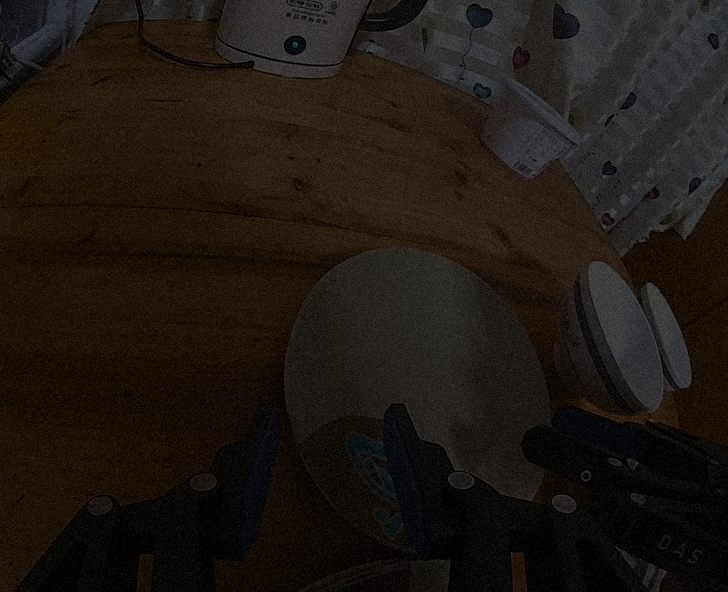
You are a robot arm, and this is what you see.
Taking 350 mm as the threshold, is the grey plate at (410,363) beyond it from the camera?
No.

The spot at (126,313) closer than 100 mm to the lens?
No.

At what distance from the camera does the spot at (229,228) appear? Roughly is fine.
It's roughly 172 mm from the lens.

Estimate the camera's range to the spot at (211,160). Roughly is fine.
Estimated at 193 mm.

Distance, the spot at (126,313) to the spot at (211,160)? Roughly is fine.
About 114 mm, straight-line.

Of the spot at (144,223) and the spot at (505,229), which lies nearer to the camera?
That's the spot at (144,223).

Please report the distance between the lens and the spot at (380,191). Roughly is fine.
Estimated at 241 mm.

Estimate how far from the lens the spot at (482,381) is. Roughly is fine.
Roughly 172 mm.

